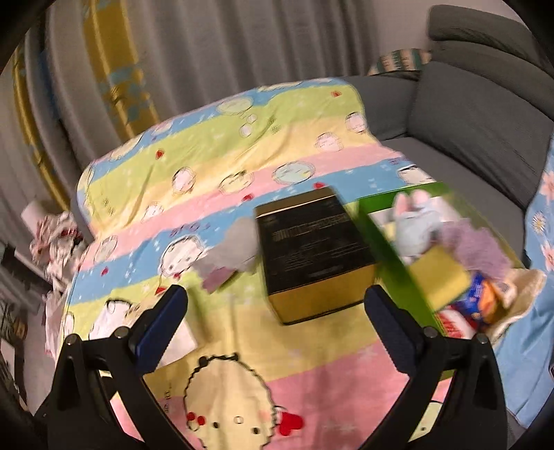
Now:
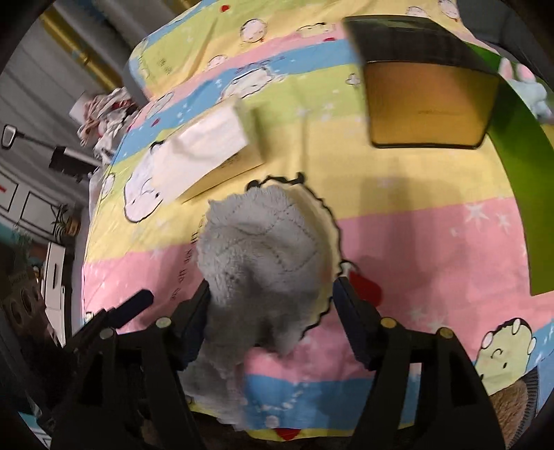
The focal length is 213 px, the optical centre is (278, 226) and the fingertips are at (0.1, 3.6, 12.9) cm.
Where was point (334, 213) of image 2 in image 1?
[263, 378]
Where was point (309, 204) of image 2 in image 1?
[245, 374]
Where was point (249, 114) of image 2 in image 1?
[188, 294]
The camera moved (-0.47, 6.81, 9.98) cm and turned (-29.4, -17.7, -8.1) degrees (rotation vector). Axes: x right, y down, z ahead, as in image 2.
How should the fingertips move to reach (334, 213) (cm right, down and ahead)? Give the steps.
Same point in image 1: (263, 378)
Lens distortion: too large to triangulate
Depth by eye ≈ 16.4 cm
Right of the camera ≈ 4.5 cm
Down from the camera ≈ -1.0 cm
Offset = (right, down, depth) − fingertips = (4.5, -1.0, 16.4) − (0.1, 3.6, 12.9) = (4.4, -4.6, 3.5) cm
Between the fingers? no
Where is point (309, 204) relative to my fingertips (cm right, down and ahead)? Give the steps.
Same point in image 1: (245, 374)
Lens distortion: too large to triangulate
Depth by eye ≈ 17.5 cm
Right of the camera = (x − centre x) × depth / focal length = (309 − 278) × 17.5 / 213 = 2.5 cm
Down from the camera = (y − centre y) × depth / focal length = (204 − 226) × 17.5 / 213 = -1.8 cm
Offset = (right, down, depth) − fingertips = (2.5, -1.8, 17.5) − (0.1, 3.6, 12.9) = (2.4, -5.4, 4.6) cm
Between the fingers? no
